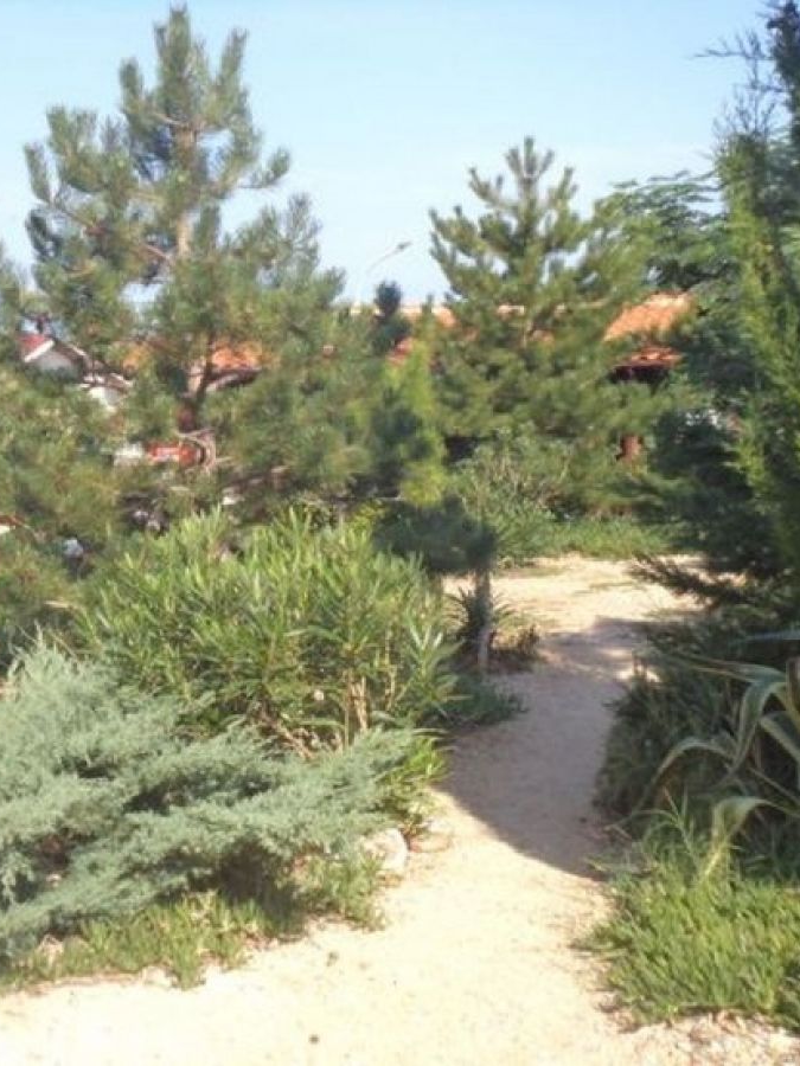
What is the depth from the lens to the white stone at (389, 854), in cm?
636.7
